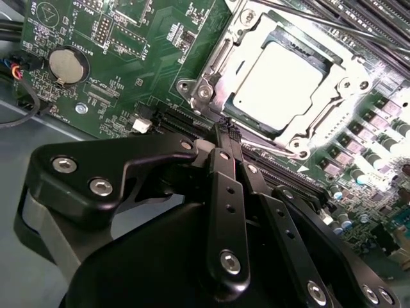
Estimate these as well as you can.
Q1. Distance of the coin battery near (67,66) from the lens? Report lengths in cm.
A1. Somewhere near 14.7cm.

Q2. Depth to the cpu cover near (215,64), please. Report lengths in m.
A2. Its depth is about 0.143m.

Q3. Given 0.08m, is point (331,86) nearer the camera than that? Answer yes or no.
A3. no

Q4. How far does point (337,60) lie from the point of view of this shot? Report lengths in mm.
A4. Somewhere near 147mm.

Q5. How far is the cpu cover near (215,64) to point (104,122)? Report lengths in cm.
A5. Close to 8.4cm.

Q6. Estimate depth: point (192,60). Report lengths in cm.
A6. 15.0cm, roughly.

